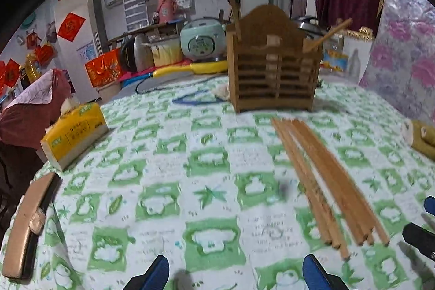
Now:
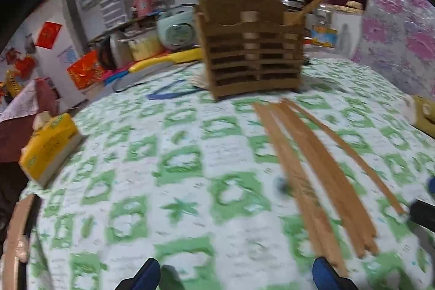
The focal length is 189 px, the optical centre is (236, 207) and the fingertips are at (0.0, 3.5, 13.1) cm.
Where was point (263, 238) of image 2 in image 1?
[280, 223]
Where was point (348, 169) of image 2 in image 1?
[350, 177]
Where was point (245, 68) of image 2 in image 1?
[266, 86]
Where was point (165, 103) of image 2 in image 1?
[191, 109]
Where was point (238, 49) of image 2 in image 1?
[262, 68]
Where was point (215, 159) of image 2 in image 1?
[240, 160]
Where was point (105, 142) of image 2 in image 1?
[133, 136]
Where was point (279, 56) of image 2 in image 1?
[296, 78]
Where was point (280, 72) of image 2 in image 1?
[295, 92]
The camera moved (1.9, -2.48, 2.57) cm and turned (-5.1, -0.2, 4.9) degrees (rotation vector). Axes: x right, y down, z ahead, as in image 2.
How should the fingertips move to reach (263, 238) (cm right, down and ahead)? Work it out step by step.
Same point in image 1: (280, 223)
Lens distortion: small
Corrected for the turn = (280, 223) rotated by (5.1, 0.2, -4.9) degrees = (281, 202)
Disparity in y = 202 - 238 = -36 px
Pixels from centre = 202 - 207 = -5 px
Depth = (focal length * move down - pixels from centre * move ahead) / disparity = (189 * (-2.48) - (-5) * 2.57) / (-36) = (-468.72 - (-12.85)) / (-36) = -455.87 / (-36) = 12.7 cm
Right of the camera = (x - centre x) * depth / focal length = (263 - 236) * 12.7 / 189 = 1.8 cm
Down from the camera = (y - centre y) * depth / focal length = (238 - 207) * 12.7 / 189 = 2.1 cm
From the fingertips = (right, down, depth) - fingertips = (1.8, 2.1, 12.7) - (0.0, 3.5, 13.1) = (1.8, -1.4, -0.4) cm
Between the fingers? maybe
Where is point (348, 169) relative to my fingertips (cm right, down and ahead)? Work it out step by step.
Same point in image 1: (350, 177)
Lens distortion: noticeable, but triangulation still works here
Corrected for the turn = (350, 177) rotated by (5.1, 0.2, -4.9) degrees = (350, 149)
Disparity in y = 149 - 169 = -20 px
Pixels from centre = 149 - 207 = -58 px
Depth = (focal length * move down - pixels from centre * move ahead) / disparity = (189 * (-2.48) - (-58) * 2.57) / (-20) = (-468.72 - (-149.06)) / (-20) = -319.66 / (-20) = 16.0 cm
Right of the camera ≈ 11.1 cm
Down from the camera ≈ -3.8 cm
From the fingertips = (right, down, depth) - fingertips = (11.1, -3.8, 16.0) - (0.0, 3.5, 13.1) = (11.1, -7.3, 2.9) cm
Between the fingers? no
